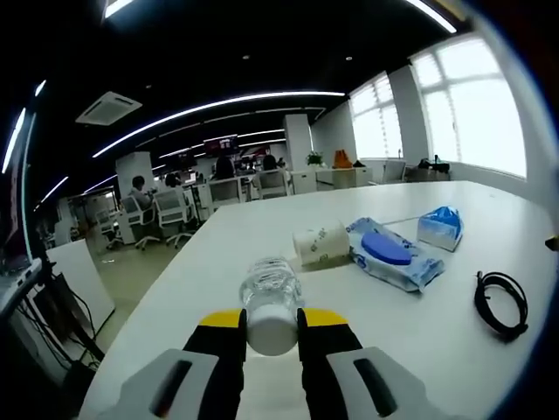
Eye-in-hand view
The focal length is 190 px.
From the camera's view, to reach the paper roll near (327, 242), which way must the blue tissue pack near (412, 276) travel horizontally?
left
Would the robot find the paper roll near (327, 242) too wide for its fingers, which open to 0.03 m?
yes
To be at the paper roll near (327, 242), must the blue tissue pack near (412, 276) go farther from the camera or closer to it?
farther
